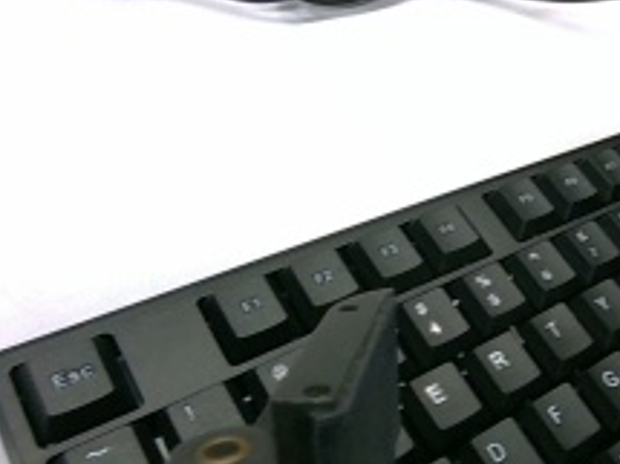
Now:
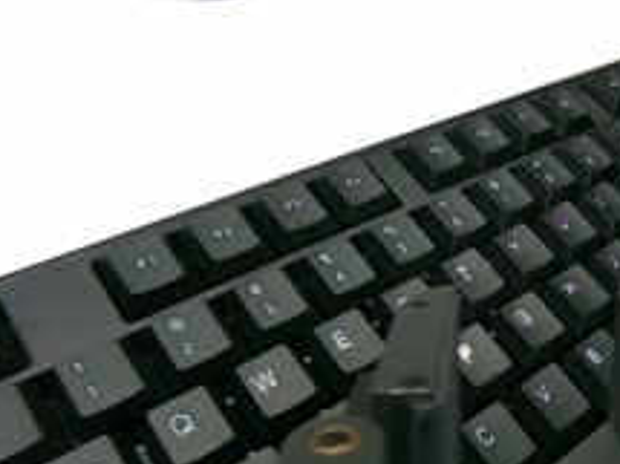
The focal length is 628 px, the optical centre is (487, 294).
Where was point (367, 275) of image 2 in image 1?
[461, 327]
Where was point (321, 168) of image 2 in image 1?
[415, 210]
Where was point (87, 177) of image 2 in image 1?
[184, 203]
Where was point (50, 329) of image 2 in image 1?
[159, 368]
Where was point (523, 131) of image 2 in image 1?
[609, 179]
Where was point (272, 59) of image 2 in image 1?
[358, 87]
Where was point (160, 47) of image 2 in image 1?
[251, 71]
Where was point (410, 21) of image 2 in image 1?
[491, 52]
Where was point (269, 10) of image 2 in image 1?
[355, 35]
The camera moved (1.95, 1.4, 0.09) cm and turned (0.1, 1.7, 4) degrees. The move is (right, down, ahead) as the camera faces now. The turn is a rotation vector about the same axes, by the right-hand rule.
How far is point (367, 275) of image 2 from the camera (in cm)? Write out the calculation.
Match in image 1: (461, 327)
Lens distortion: small
With the camera's turn undone = (461, 327) rotated by (-0.1, -1.7, -4) degrees = (445, 331)
Parallax in x = 445 - 367 = 78 px
Pixels from centre = 445 - 487 = -42 px
Depth = (focal length × move right - pixels from centre × move ahead) / parallax = (628 × 1.95 - (-42) × 0.09) / 78 = (1224.6 - (-3.78)) / 78 = 1228.38 / 78 = 15.7 cm
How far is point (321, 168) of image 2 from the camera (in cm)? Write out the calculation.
Match in image 1: (415, 210)
Lens distortion: small
With the camera's turn undone = (415, 210) rotated by (-0.1, -1.7, -4) degrees = (390, 217)
Parallax in x = 390 - 321 = 69 px
Pixels from centre = 390 - 487 = -97 px
Depth = (focal length × move right - pixels from centre × move ahead) / parallax = (628 × 1.95 - (-97) × 0.09) / 69 = (1224.6 - (-8.73)) / 69 = 1233.33 / 69 = 17.9 cm
